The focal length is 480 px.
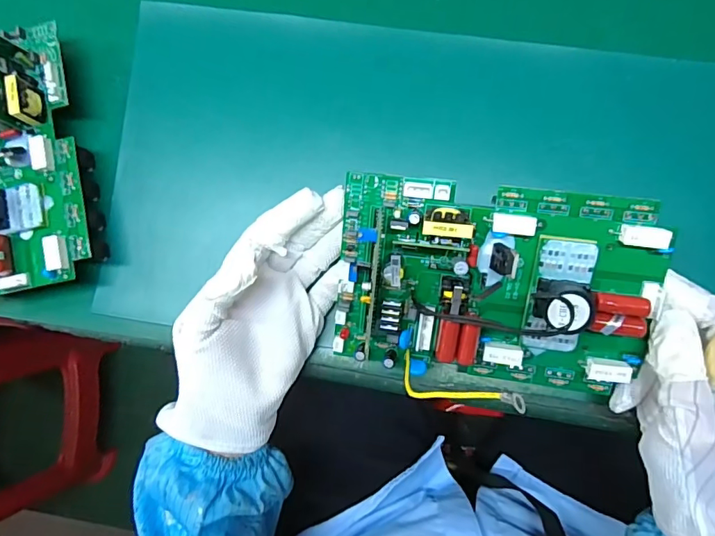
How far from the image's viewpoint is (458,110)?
0.342 meters

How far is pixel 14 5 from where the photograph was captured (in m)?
0.429

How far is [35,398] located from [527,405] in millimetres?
1242

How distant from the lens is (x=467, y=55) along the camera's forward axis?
33.8 cm

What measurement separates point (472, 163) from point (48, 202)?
11.41 inches

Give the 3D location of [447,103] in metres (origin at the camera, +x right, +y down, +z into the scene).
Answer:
(0.063, -0.116, 0.342)

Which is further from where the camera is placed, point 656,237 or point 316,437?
point 316,437

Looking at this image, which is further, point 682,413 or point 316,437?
point 316,437

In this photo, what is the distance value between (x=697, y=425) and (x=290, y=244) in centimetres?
23.7

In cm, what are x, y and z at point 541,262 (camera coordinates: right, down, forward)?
(10.2, -0.3, 27.1)

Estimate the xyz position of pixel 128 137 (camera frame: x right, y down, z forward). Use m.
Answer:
(-0.164, -0.094, 0.345)

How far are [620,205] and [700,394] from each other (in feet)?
0.337

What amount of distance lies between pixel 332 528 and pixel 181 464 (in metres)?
0.179

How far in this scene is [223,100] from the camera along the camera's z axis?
0.353 meters

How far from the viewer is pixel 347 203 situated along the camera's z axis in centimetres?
28.3

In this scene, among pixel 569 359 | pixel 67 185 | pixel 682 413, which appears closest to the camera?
pixel 682 413

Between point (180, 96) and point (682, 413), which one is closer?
point (682, 413)

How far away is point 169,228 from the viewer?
0.345m

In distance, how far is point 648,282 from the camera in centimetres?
26.9

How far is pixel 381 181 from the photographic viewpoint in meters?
0.277

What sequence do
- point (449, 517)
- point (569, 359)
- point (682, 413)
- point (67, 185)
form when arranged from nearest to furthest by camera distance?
point (682, 413)
point (569, 359)
point (67, 185)
point (449, 517)

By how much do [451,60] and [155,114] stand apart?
0.214 m

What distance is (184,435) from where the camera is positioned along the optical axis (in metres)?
0.298
